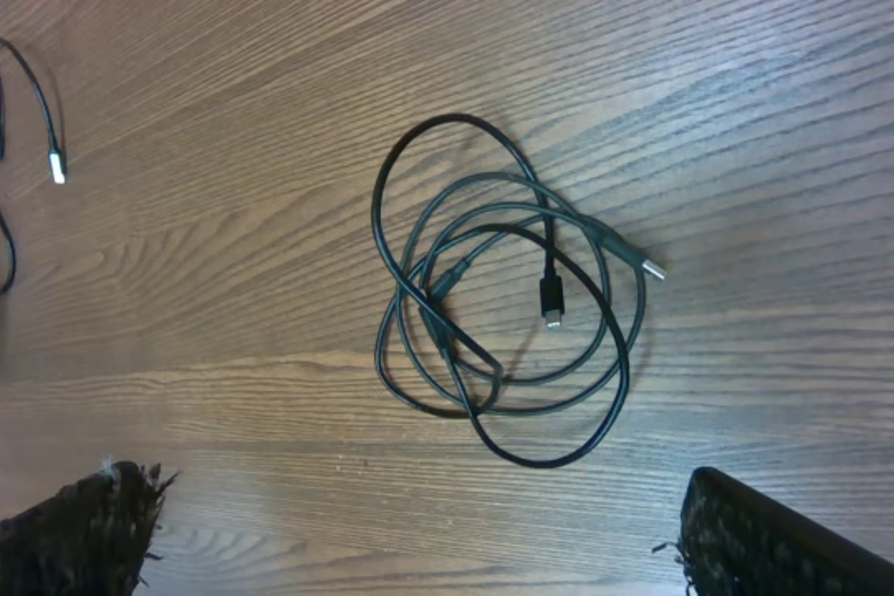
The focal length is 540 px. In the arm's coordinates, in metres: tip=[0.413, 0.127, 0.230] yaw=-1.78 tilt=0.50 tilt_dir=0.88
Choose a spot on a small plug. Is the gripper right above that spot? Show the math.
Small plug: at (552, 290)
Where the gripper would land: (608, 282)
Offset right in the image ≈ -0.029 m
Offset up in the image ≈ -0.005 m
Image right, in the arm's axes = (cos(yaw), sin(yaw)) = (cos(-1.78), sin(-1.78)) = (-0.208, -0.978)
Image up, in the arm's axes = (-sin(yaw), cos(yaw)) = (0.978, -0.208)
Move = offset right * image right + offset up * image up = -0.029 * (-0.208, -0.978) + (-0.005) * (0.978, -0.208) = (0.001, 0.029) m
Target = tip + move = (0.413, 0.127) + (0.001, 0.029) = (0.414, 0.156) m
Distance to move = sqrt(0.001^2 + 0.029^2) = 0.029 m
Lined up (within 0.02 m)? 0.029 >= 0.02, so no
